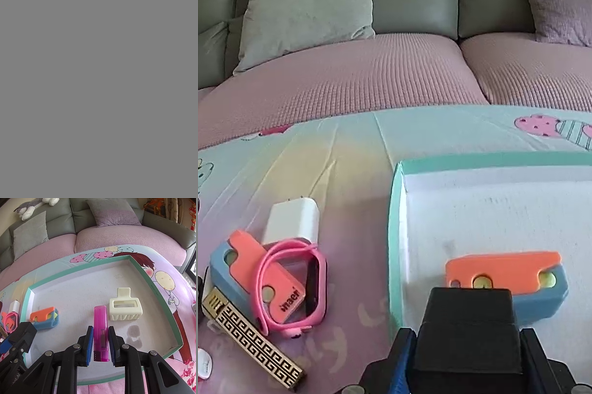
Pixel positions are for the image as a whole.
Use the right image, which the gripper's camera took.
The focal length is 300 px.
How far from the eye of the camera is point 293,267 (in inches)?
7.70

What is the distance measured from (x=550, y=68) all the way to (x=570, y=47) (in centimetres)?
24.8

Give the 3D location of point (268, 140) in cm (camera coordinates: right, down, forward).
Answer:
(-16.4, -7.8, 36.0)

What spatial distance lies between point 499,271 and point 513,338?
64mm

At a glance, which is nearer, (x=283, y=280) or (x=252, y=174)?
(x=283, y=280)

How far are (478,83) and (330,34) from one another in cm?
43.3

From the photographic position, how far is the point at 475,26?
2.615ft

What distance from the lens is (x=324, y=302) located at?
6.97 inches

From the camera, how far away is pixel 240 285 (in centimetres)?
16.8

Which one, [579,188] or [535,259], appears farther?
[579,188]

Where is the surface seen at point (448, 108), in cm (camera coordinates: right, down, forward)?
(6.0, -11.0, 35.4)

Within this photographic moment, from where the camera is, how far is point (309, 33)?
0.69 m

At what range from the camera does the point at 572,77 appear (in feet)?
1.44

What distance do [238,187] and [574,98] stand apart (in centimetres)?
48.0

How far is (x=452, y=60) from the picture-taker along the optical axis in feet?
1.88

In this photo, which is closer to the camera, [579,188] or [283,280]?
[283,280]

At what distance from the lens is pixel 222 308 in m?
0.15
